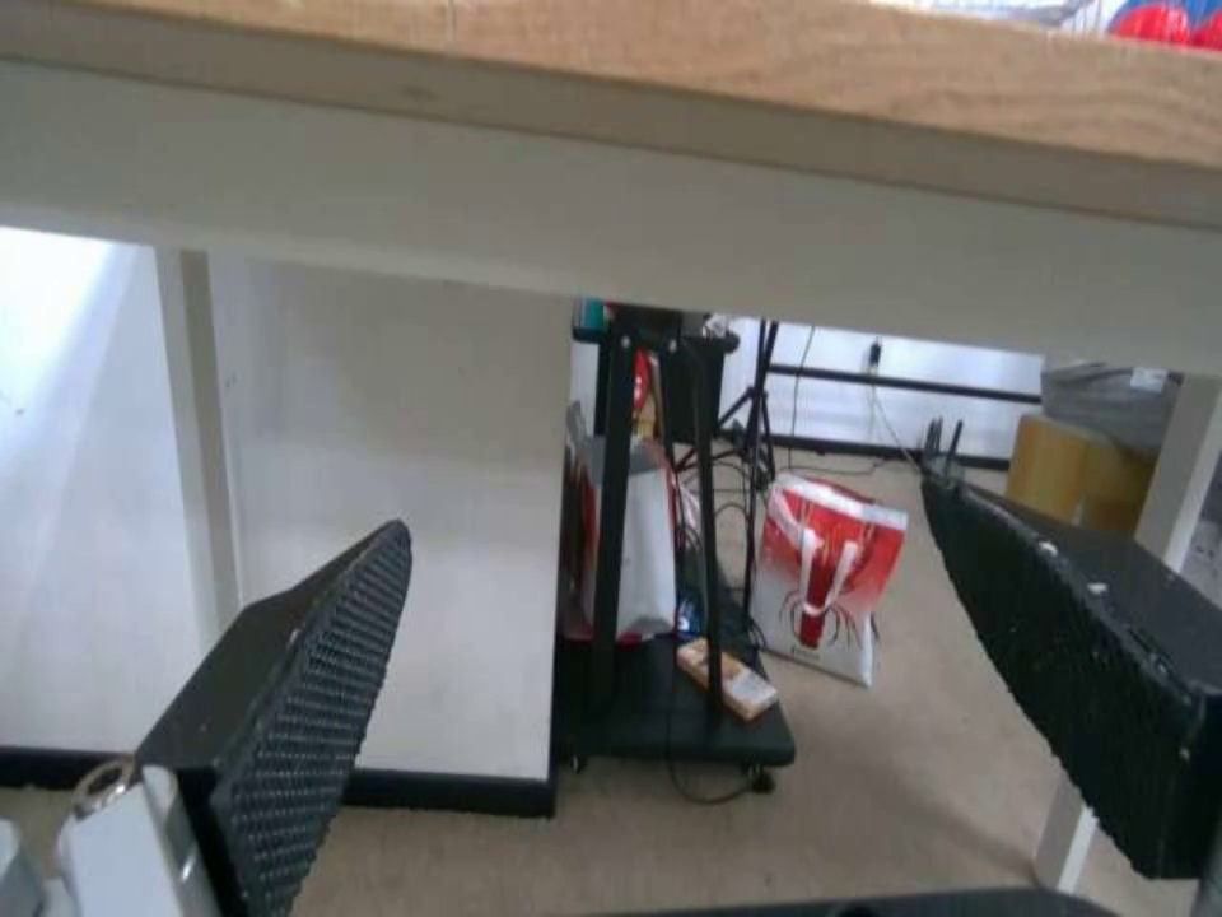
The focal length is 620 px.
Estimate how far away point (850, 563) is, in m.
1.33
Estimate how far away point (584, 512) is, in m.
1.18
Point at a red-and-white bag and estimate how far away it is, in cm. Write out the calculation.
Location: (829, 543)
Endpoints: (758, 564), (881, 591)
Apparent size = sqrt((881 - 758)**2 + (591 - 564)**2) = 126 px
Actual size ~ 26.3 cm
Depth = focal length * actual size / apparent size = 620 * 26.3 / 126 = 129.4 cm
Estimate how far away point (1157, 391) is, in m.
1.64
